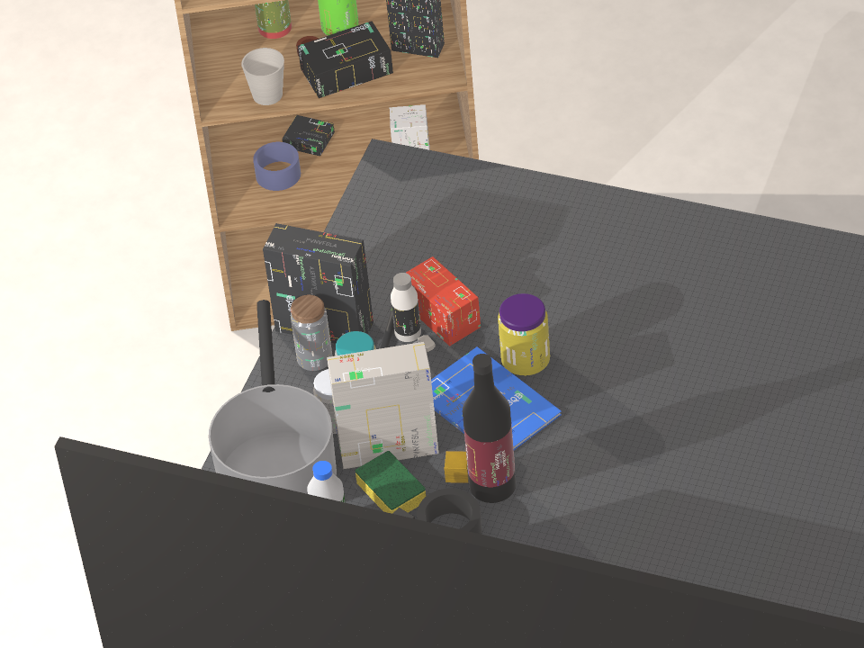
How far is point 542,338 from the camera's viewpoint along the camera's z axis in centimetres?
514.7

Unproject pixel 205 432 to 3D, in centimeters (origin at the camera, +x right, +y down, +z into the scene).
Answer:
(-45.1, 21.6, 618.4)

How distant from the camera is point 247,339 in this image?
20.828 ft

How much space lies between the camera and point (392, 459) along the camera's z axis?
16.570 ft

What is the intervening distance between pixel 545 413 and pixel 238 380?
1.285 meters

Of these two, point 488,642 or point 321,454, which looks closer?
point 488,642

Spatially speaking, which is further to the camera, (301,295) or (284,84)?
(284,84)

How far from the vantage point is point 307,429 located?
5.125 metres

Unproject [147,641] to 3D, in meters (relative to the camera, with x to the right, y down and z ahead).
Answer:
(-0.442, 0.493, 4.822)

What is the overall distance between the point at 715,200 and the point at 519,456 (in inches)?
62.57

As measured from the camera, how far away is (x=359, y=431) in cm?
502.7

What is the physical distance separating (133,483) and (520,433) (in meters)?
0.821

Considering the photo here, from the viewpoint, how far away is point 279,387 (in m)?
5.071

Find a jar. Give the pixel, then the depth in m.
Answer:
[524, 334], 5.122 m

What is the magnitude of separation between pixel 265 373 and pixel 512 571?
0.861 m

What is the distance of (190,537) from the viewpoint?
4575 mm

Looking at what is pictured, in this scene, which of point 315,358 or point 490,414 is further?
point 315,358

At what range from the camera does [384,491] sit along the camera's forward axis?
500.5 cm

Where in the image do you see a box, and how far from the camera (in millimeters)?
[319,276], 5166 millimeters
